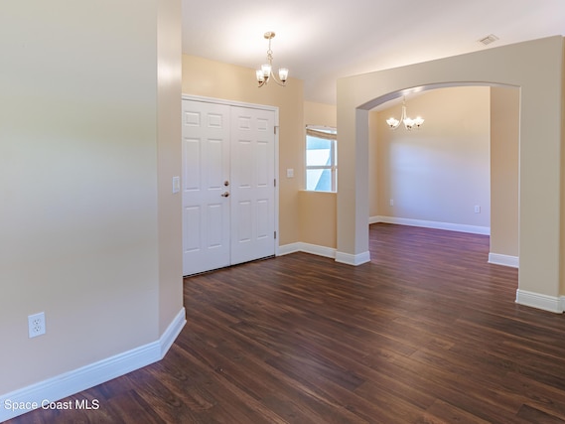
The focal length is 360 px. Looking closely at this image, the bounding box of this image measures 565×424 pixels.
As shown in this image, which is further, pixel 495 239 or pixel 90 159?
pixel 495 239

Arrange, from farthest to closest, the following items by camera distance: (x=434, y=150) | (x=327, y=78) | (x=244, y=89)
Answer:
(x=434, y=150) → (x=327, y=78) → (x=244, y=89)

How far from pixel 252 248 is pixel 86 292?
118 inches

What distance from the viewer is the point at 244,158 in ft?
15.7

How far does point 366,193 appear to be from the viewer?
488cm

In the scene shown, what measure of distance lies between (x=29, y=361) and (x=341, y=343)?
1929mm

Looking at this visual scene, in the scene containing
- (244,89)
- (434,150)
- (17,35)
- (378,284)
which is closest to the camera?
(17,35)

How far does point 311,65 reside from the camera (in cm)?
518

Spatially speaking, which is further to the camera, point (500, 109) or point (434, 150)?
point (434, 150)

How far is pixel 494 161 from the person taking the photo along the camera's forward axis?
4746 mm

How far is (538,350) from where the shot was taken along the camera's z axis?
252 cm

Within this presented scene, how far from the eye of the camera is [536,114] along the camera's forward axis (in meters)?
3.21

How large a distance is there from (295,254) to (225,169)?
169 centimetres

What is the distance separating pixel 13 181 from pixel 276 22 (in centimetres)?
314

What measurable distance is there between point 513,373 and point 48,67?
319cm

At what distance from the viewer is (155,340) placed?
7.92 ft

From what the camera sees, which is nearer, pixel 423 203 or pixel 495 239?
pixel 495 239

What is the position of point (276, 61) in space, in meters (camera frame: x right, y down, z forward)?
(-0.08, -2.04, 4.87)

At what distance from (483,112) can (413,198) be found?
7.14ft

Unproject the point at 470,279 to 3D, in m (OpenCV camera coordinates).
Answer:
(2.16, 0.78, 4.15)

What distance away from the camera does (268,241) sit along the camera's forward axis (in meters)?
5.18

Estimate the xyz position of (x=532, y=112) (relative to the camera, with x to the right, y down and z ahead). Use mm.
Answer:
(2244, -891, 3234)

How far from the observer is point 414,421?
1804 millimetres
